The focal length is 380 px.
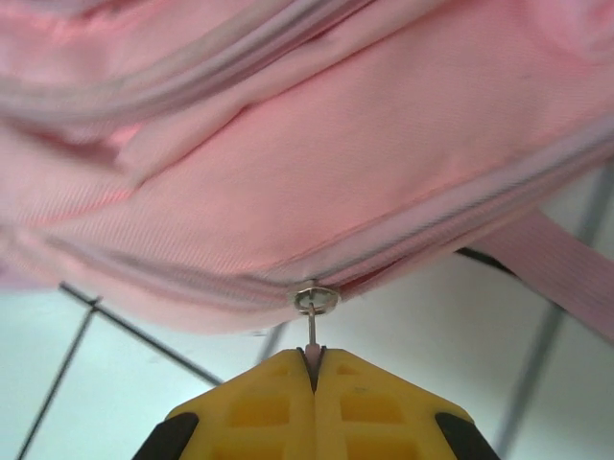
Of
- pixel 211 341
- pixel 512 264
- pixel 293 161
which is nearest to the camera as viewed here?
pixel 293 161

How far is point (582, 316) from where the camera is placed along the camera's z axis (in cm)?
13.9

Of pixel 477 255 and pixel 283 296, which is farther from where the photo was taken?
pixel 477 255

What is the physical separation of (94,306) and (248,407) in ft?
0.55

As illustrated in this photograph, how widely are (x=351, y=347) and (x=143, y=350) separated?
10.5 cm

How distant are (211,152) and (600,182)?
0.15 meters

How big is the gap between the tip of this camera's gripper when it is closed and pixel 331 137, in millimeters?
75

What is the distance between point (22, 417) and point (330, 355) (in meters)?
0.21

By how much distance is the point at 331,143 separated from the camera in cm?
12.7

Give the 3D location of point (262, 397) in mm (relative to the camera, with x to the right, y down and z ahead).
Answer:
(-8, 30, 70)

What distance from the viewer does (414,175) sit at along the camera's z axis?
4.94 inches

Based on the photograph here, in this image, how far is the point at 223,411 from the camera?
0.212 feet

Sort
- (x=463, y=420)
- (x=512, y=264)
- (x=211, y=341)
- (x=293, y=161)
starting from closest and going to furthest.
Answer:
(x=463, y=420)
(x=293, y=161)
(x=512, y=264)
(x=211, y=341)

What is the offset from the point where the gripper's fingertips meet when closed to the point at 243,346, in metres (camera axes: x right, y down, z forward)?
(-0.032, 0.018, 0.083)

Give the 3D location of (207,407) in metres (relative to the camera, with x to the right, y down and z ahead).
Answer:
(-0.017, 0.030, 0.066)

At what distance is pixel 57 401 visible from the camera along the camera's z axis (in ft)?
0.65

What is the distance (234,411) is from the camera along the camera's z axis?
0.07 metres

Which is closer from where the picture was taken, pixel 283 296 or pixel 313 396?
pixel 313 396

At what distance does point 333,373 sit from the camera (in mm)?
78

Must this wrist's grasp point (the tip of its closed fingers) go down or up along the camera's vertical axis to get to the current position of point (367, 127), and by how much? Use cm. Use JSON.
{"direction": "up", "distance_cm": 6.9}

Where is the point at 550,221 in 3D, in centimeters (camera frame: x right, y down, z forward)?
(9.5, -0.5, 14.7)

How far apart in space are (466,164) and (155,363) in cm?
16.6

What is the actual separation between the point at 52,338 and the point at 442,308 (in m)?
0.20

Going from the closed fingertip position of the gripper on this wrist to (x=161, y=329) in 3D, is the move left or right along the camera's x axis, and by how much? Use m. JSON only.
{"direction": "left", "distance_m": 0.074}

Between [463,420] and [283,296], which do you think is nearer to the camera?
[463,420]

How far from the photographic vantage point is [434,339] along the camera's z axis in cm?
15.4

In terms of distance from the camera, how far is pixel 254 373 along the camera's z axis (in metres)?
0.08
